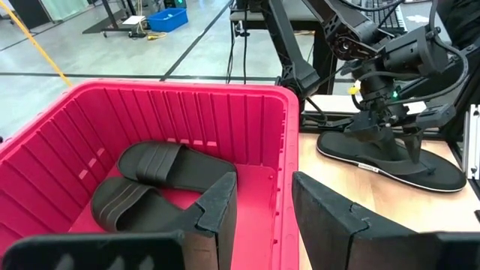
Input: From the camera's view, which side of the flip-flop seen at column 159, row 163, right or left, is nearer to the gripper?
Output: right
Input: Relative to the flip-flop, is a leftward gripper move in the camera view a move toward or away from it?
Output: toward
